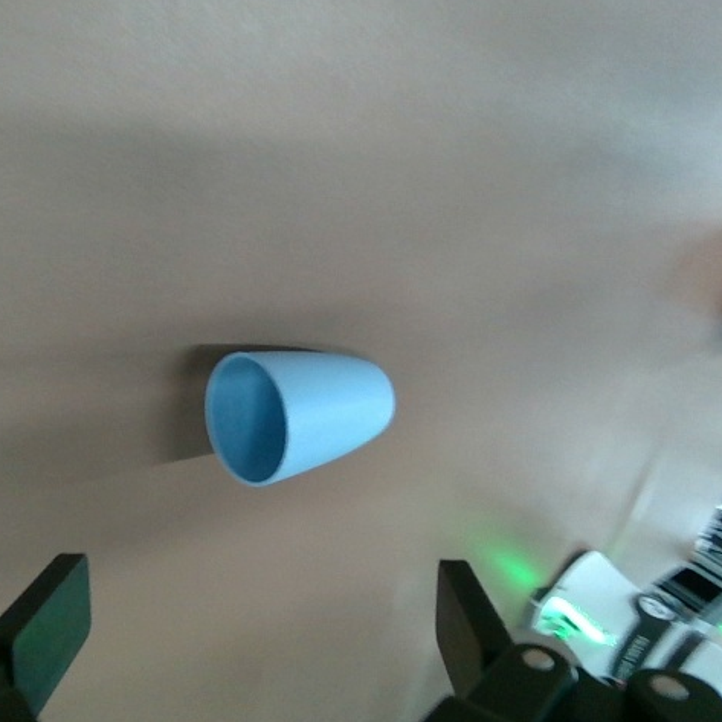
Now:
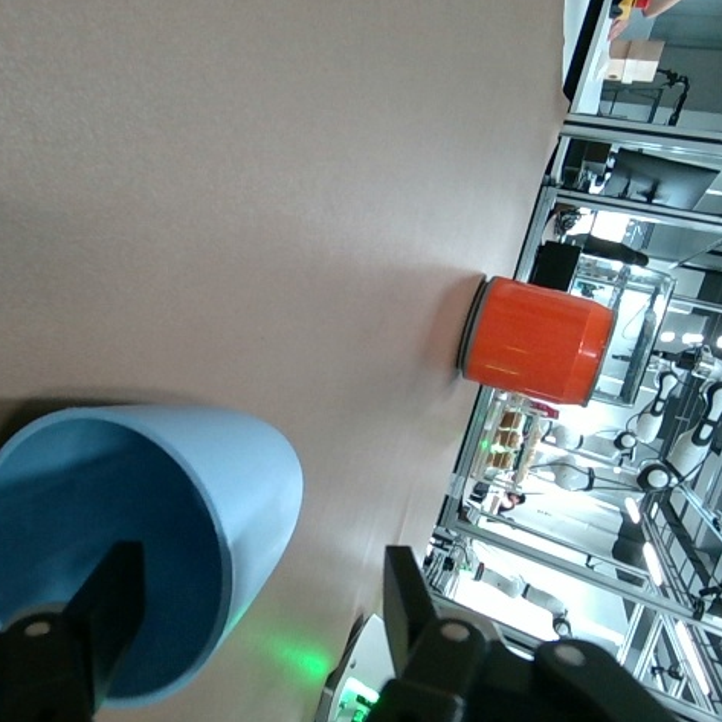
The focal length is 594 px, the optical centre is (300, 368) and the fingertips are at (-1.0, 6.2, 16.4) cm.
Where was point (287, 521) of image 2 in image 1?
[364, 429]
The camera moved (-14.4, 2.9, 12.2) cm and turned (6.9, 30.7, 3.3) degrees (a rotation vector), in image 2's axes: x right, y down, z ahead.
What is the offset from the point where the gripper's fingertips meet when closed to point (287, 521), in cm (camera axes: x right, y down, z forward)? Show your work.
Match in image 1: (364, 429)
Lens distortion: small
Without the rotation = (364, 429) rotated by (-6.9, -30.7, -3.3) degrees = (33, 519)
Parallax in x = 33 − 287 = -254 px
Pixels from centre = 33 − 300 = -267 px
Depth = (focal length × move right − pixels from centre × move ahead) ÷ parallax = (594 × (-14.4) − (-267) × 12.2) ÷ (-254) = (-8553.6 − (-3257.4)) ÷ (-254) = -5296.2 ÷ (-254) = 20.9 cm
Right of the camera = (x − centre x) × depth ÷ focal length = (287 − 300) × 20.9 ÷ 594 = -0.5 cm
Down from the camera = (y − centre y) × depth ÷ focal length = (521 − 368) × 20.9 ÷ 594 = 5.4 cm
From the fingertips = (right, down, depth) − fingertips = (-0.5, 5.4, 20.9) − (-1.0, 6.2, 16.4) = (0.5, -0.8, 4.5) cm
Would the fingertips close on that exact spot? no
